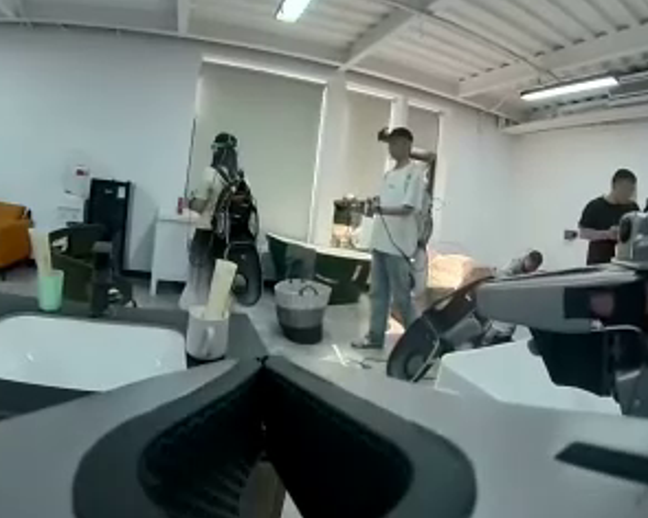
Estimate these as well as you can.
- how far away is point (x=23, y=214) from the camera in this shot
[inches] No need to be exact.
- The camera is 97 in from point (x=23, y=214).
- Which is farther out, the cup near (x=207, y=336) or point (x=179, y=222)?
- Point (x=179, y=222) is farther.
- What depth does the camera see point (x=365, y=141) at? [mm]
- Approximately 4079 mm.
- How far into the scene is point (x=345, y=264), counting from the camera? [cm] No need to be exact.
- Looks like 376 cm.
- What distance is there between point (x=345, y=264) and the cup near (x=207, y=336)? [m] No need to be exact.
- About 3.17 m, straight-line.
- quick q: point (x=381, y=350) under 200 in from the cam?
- yep
